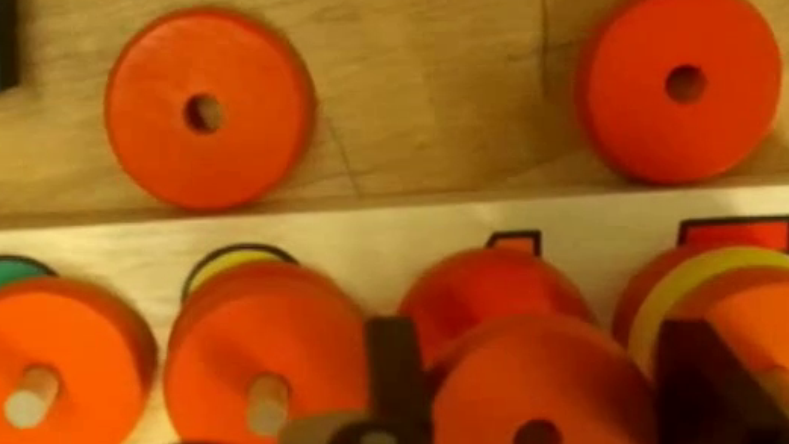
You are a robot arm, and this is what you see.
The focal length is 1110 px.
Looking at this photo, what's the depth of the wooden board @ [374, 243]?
Approximately 20.2 centimetres.

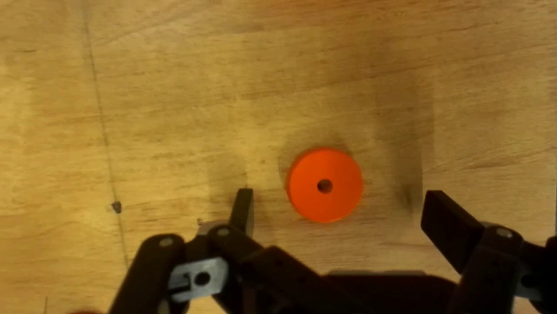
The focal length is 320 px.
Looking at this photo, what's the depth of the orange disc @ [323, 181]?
Approximately 15.8 centimetres.

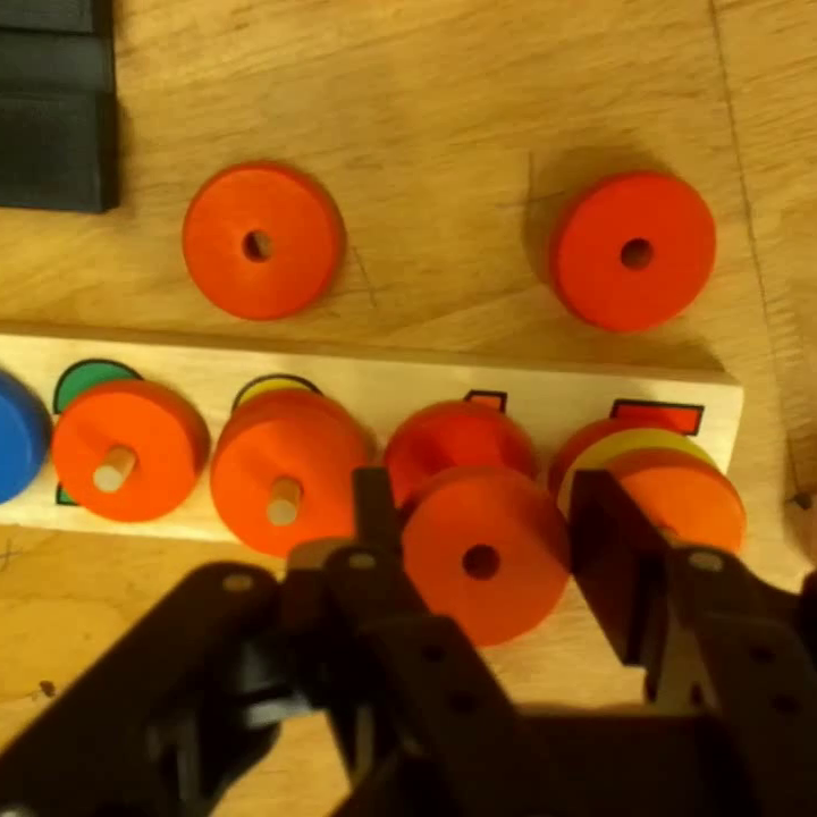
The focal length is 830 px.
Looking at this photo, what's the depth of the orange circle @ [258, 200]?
Approximately 19.0 centimetres.

